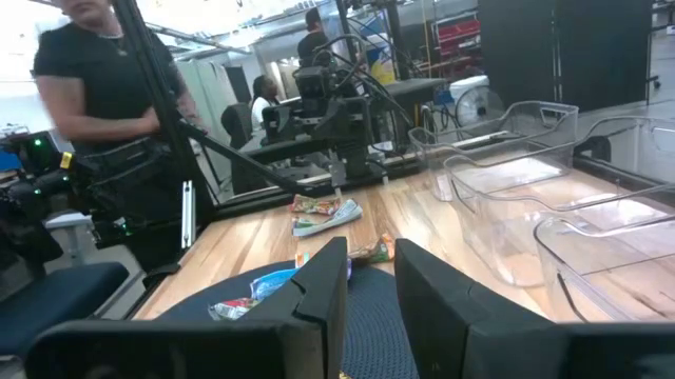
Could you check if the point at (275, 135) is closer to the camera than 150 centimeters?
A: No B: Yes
B
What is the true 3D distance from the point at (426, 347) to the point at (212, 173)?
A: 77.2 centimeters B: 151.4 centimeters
A
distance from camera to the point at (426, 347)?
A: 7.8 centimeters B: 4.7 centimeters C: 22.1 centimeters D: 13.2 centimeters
A
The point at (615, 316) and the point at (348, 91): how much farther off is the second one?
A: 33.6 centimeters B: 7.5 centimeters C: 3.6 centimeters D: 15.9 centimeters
A
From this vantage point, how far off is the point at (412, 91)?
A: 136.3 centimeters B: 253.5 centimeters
A
